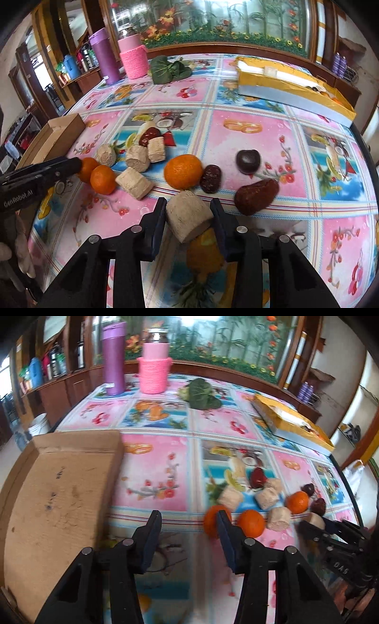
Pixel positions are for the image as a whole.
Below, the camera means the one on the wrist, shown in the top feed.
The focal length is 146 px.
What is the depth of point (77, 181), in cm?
16.6
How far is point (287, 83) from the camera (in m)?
0.172
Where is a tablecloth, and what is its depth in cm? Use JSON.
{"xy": [249, 142], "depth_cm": 16.7}
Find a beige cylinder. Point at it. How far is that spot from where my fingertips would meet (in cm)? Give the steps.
Where the fingertips would meet: at (188, 203), depth ≈ 12.9 cm
Beige cylinder: at (188, 219), depth ≈ 9.4 cm
Forward = object depth − fingertip depth = 9.4 − 12.9 = -3.5 cm
Right of the fingertips ≈ 0.0 cm
Down from the fingertips ≈ 0.2 cm
Total distance = √(forward² + right² + down²) = √((-3.5)² + 0.0² + 0.2²) = 3.5 cm
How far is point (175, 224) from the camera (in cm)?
9.7
